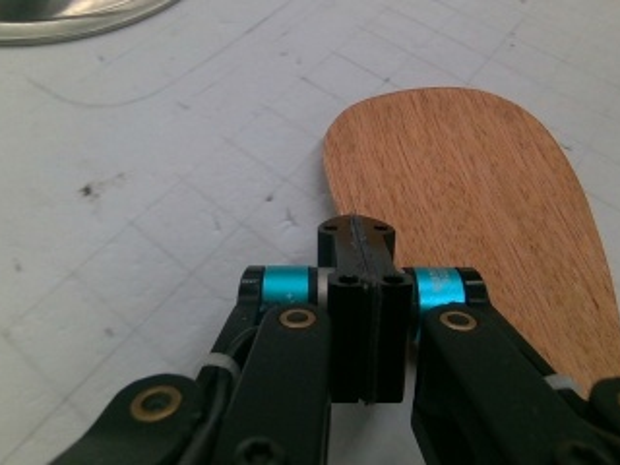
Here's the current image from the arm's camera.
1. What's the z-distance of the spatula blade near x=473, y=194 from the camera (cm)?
roughly 11.4 cm
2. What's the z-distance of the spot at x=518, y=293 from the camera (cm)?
roughly 9.9 cm
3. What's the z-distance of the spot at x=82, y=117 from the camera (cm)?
roughly 13.6 cm
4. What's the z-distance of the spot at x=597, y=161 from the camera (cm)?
roughly 14.1 cm
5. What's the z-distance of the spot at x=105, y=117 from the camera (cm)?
roughly 13.7 cm
